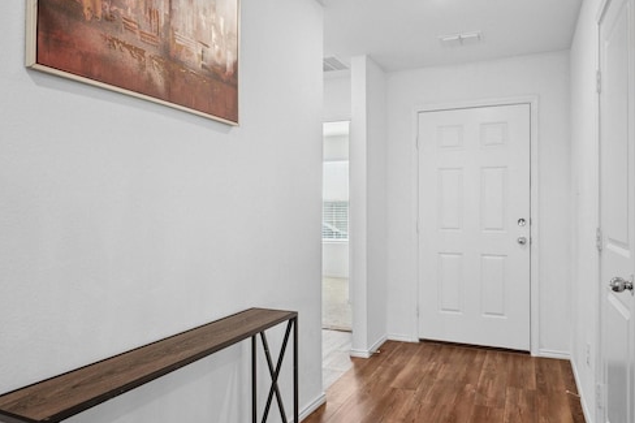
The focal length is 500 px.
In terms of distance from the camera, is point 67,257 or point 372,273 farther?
point 372,273

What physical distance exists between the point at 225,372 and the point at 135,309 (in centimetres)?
62

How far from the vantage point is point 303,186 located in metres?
2.79

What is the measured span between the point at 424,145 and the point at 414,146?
0.30 feet

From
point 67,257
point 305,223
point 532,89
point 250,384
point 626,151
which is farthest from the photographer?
point 532,89

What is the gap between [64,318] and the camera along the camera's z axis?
1.38 m

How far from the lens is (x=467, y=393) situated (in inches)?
124

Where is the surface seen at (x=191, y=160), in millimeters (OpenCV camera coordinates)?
(-483, -195, 1908)

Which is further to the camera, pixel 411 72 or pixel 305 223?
pixel 411 72

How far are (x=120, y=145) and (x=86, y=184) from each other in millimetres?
188

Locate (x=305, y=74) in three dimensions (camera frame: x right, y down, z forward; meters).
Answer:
(-0.07, -0.77, 2.81)

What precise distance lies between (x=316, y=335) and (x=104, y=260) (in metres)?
1.65

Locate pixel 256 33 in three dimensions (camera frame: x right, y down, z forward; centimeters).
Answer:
(-29, -84, 237)

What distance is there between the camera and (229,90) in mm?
2100

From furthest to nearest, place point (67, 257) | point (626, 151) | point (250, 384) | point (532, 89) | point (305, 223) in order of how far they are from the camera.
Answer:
1. point (532, 89)
2. point (305, 223)
3. point (250, 384)
4. point (626, 151)
5. point (67, 257)

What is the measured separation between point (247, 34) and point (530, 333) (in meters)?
3.26

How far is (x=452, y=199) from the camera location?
4.33 meters

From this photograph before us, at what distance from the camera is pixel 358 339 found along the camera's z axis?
400 centimetres

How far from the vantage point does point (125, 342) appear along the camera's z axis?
159 centimetres

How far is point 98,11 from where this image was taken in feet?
4.81

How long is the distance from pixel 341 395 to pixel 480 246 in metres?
1.86

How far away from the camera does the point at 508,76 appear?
13.6 ft
